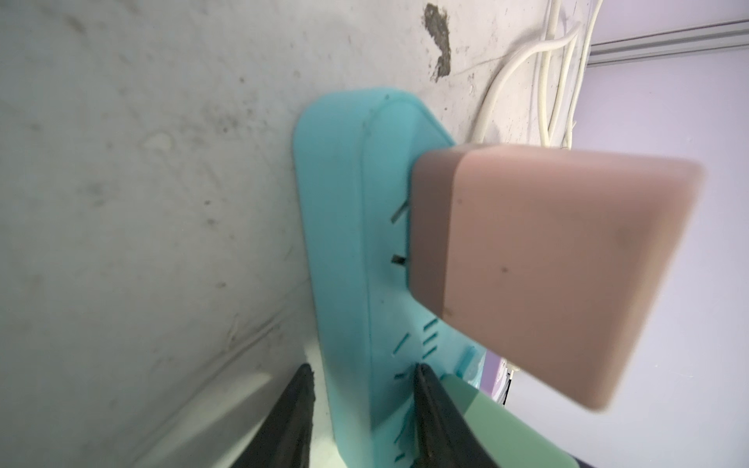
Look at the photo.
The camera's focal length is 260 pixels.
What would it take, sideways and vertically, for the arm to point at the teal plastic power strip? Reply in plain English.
Roughly 0.5 cm to the right and 2.3 cm up.

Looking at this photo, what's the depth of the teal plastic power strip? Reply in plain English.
I'd estimate 7.8 cm.

